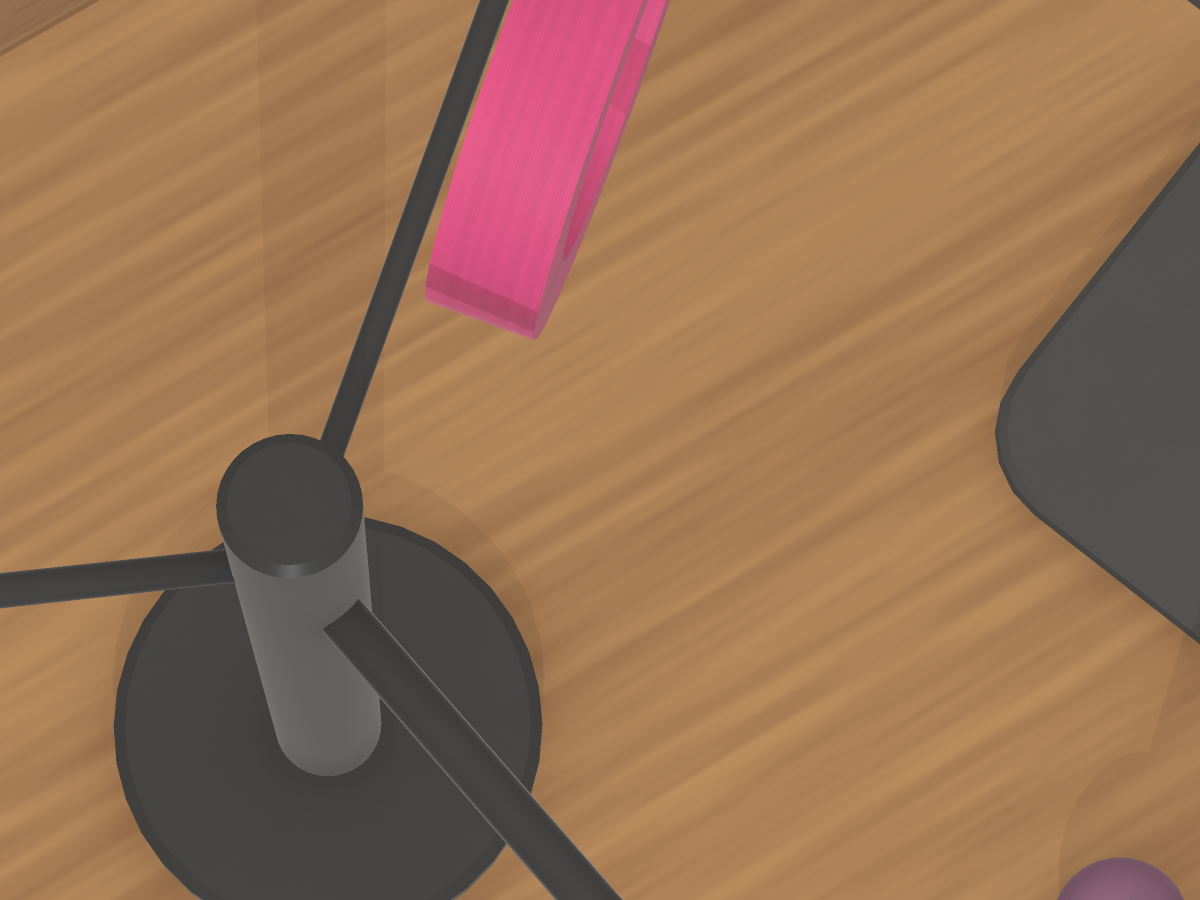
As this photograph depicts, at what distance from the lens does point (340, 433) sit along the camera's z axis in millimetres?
797

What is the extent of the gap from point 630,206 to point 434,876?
0.178 metres

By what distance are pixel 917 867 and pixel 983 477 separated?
0.326 feet

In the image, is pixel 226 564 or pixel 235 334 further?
pixel 235 334

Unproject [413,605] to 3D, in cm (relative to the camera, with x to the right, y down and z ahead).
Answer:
(-4.6, 3.8, 105.3)

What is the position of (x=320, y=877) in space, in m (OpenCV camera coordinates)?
(-0.068, 0.103, 1.039)

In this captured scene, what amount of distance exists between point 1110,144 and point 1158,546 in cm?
10.6

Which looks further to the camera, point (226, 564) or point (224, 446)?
point (224, 446)

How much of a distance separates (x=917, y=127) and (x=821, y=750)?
0.162 metres

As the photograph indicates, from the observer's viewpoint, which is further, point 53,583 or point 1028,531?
point 1028,531

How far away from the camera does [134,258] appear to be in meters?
1.081

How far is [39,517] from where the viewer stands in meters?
1.068

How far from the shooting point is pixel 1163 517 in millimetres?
1069

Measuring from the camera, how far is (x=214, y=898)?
103.9cm

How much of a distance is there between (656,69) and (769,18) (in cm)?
3.2

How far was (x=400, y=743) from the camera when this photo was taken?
104.6cm

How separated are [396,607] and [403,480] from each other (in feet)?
0.122

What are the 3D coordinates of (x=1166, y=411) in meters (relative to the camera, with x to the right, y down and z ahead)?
(0.141, -0.010, 1.074)

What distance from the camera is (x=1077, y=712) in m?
1.069

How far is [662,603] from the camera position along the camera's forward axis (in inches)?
42.12

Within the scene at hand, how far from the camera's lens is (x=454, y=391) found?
3.537ft
